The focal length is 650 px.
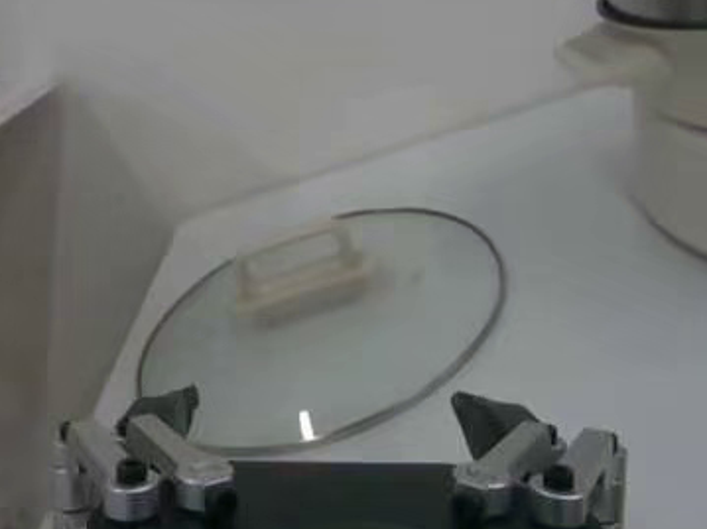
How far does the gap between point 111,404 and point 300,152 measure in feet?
1.17

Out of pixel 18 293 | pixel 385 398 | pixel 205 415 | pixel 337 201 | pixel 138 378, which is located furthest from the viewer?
pixel 18 293

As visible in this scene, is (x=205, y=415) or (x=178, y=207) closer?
(x=205, y=415)

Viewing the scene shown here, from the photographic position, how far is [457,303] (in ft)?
1.45

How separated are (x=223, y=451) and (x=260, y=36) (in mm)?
437

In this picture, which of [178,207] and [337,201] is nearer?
[337,201]

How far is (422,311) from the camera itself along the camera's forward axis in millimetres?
443

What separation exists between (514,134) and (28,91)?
0.48m

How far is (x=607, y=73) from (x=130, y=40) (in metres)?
0.49

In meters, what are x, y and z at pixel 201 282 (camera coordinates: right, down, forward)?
(-0.138, 0.016, 0.578)

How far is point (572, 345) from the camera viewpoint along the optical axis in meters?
0.38

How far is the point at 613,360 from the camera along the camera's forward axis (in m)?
0.36

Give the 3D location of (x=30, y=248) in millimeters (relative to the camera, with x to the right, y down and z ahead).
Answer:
(-399, -19, 768)

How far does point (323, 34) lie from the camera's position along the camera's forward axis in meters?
0.66

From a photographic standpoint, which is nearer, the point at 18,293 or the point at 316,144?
the point at 316,144

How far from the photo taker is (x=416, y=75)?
67.5cm

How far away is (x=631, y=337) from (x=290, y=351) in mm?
213

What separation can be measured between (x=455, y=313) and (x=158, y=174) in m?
0.43

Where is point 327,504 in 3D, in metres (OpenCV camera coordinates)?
(-0.006, 0.055, 0.150)

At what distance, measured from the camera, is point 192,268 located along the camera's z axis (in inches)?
24.36

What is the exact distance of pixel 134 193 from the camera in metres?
0.74

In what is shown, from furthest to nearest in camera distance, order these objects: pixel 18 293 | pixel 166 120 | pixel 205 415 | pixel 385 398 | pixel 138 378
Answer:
1. pixel 18 293
2. pixel 166 120
3. pixel 138 378
4. pixel 205 415
5. pixel 385 398

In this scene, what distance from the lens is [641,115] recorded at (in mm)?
403
